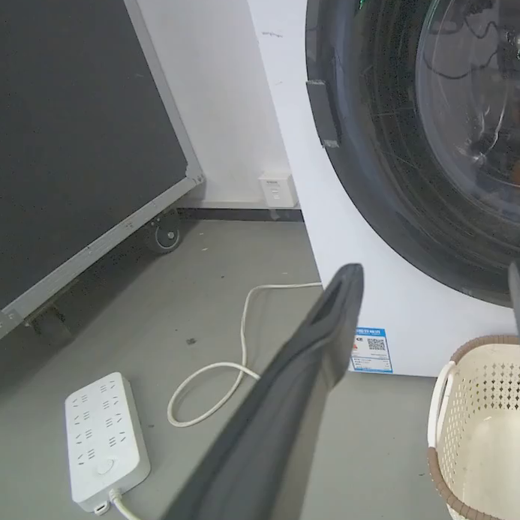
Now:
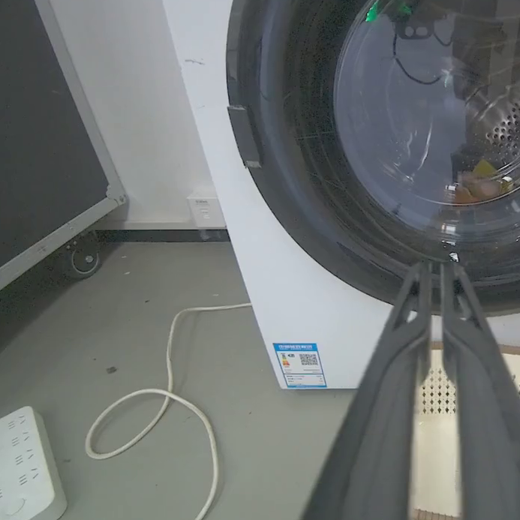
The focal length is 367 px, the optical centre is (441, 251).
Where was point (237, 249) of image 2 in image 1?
[310, 229]
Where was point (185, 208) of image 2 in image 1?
[257, 189]
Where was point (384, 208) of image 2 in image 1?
[462, 191]
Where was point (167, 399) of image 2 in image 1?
[241, 373]
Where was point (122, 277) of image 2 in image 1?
[201, 253]
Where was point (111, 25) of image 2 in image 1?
[188, 8]
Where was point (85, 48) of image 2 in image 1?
[165, 32]
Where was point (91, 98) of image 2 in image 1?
[172, 81]
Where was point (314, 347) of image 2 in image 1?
[382, 332]
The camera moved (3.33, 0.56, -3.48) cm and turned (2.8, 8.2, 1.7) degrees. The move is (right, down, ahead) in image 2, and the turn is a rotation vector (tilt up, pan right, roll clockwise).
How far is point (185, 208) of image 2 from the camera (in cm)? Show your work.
Match in image 1: (257, 189)
Lens distortion: small
Corrected for the turn = (257, 189) rotated by (-2.8, -8.2, -1.7) degrees = (186, 209)
Disparity in x = 186 - 185 = 1 px, too small to triangulate
Depth by eye: about 105.5 cm
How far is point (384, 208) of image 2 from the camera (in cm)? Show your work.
Match in image 1: (462, 191)
Lens distortion: small
Corrected for the turn = (462, 191) rotated by (-2.8, -8.2, -1.7) degrees = (408, 209)
Disparity in x = 408 - 384 = 24 px
Pixels from centre = 408 - 441 = -33 px
Depth = (focal length * move right - pixels from centre * move ahead) / disparity = (367 * 3.33 - (-33) * (-3.48)) / 24 = (1222.11 - 114.84) / 24 = 1107.27 / 24 = 46.1 cm
